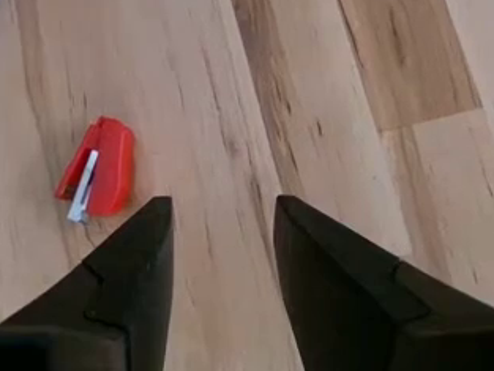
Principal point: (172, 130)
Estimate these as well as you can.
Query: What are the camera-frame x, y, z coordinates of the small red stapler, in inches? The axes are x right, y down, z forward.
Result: (-1.3, 0.9, 8.1)
